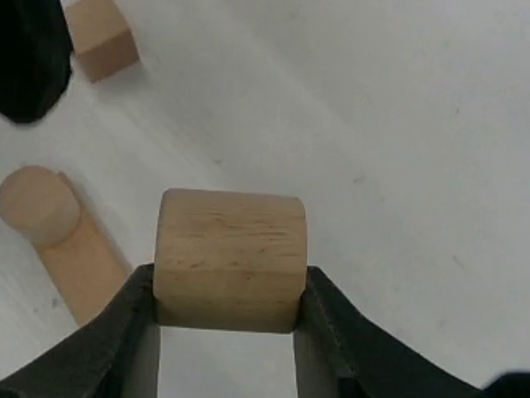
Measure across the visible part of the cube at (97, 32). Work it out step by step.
Real size ~ 4.0 cm
Opposite edges: (82, 0), (117, 72)
Apparent size = sqrt((117 - 82)**2 + (72 - 0)**2) = 80 px
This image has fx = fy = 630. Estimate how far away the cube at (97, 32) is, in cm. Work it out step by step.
Depth = focal length * real size / apparent size = 630 * 4.0 / 80 = 31.5 cm
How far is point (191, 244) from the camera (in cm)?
12.6
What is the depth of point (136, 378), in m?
0.105
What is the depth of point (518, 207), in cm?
30.4
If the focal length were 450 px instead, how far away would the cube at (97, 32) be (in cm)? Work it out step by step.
Depth = focal length * real size / apparent size = 450 * 4.0 / 80 = 22.5 cm
